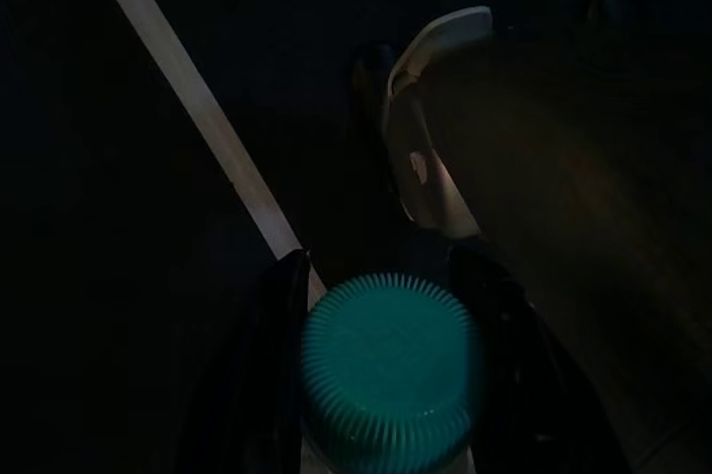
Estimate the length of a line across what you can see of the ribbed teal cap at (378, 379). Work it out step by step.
Actual span ≈ 2.6 cm
Endpoints: (302, 379), (482, 379)
Span in the image = 482 - 302 = 180 px
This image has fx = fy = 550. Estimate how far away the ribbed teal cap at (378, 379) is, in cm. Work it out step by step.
Depth = focal length × actual span / span in the image = 550 × 2.6 / 180 = 7.9 cm
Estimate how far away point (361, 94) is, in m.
0.543
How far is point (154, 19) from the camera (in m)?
0.517
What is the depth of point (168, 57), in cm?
52.5
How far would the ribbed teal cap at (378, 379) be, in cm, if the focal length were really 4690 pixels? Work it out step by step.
Depth = focal length × actual span / span in the image = 4690 × 2.6 / 180 = 67.7 cm
